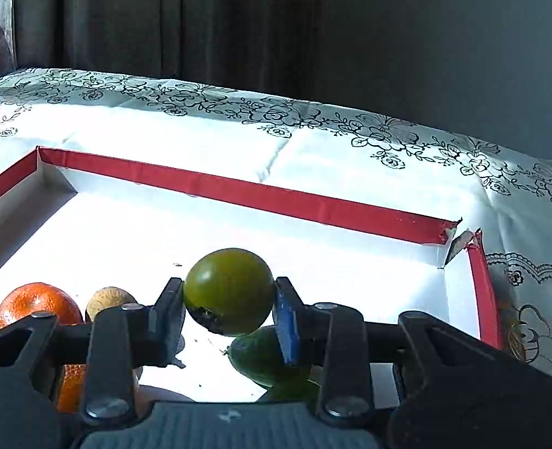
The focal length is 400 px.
(1) camera to the spot at (x=455, y=21) distance pls
Report lengths in mm. Digits only.
Solution: 908
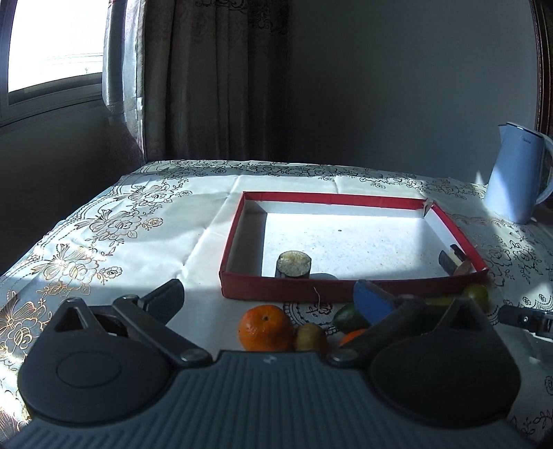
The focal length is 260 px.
(2) camera to the spot at (x=255, y=344) distance pls
Report lengths in mm. Digits only.
Solution: 176
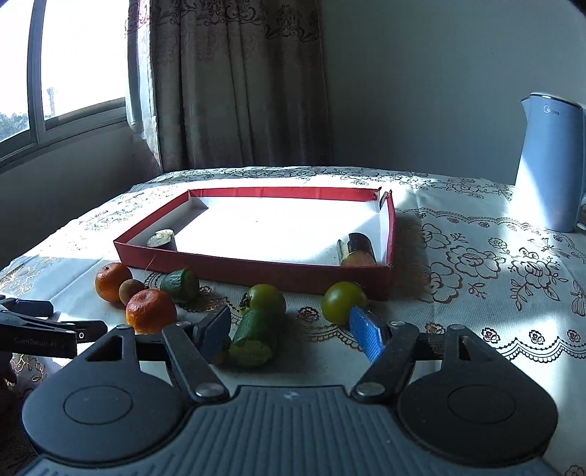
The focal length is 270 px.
(3) camera to the spot at (x=370, y=217) distance pls
Report lengths in mm. Digits only.
Solution: 368
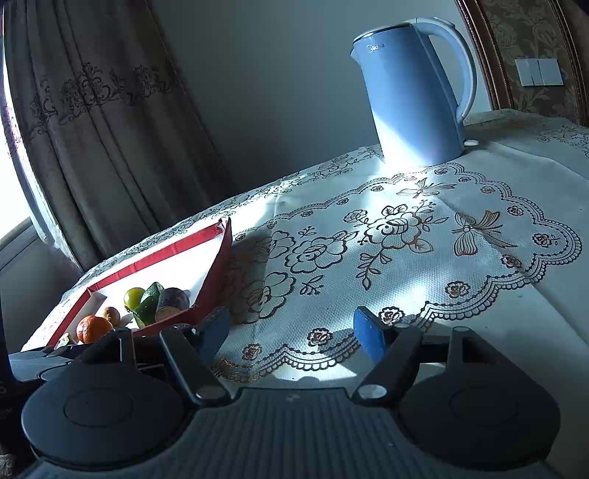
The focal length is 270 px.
(4) camera to the spot at (x=113, y=175) distance pls
Report lengths in mm. Digits only.
Solution: 849
